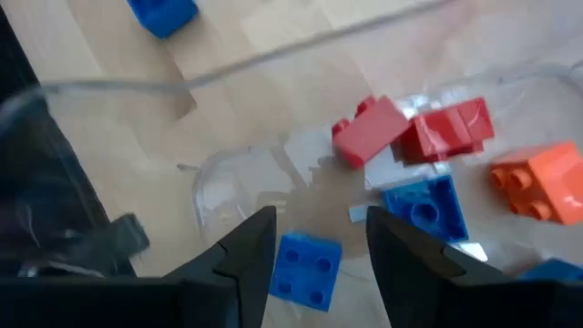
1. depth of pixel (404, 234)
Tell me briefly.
From the lens, pixel (404, 234) is about 80 millimeters away.
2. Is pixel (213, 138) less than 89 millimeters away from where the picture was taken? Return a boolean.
false
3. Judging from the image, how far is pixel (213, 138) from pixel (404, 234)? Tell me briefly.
Between pixel (213, 138) and pixel (404, 234), the distance is 136 millimeters.
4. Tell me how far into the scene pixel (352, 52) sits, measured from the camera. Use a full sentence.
The distance between the camera and pixel (352, 52) comes out to 174 millimeters.
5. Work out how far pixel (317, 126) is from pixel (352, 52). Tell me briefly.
Pixel (317, 126) and pixel (352, 52) sit about 48 millimeters from each other.
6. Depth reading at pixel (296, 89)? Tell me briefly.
The distance between the lens and pixel (296, 89) is 178 millimeters.
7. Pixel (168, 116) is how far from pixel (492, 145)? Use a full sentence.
Measured in 3D, the distance from pixel (492, 145) to pixel (168, 116) is 192 millimeters.
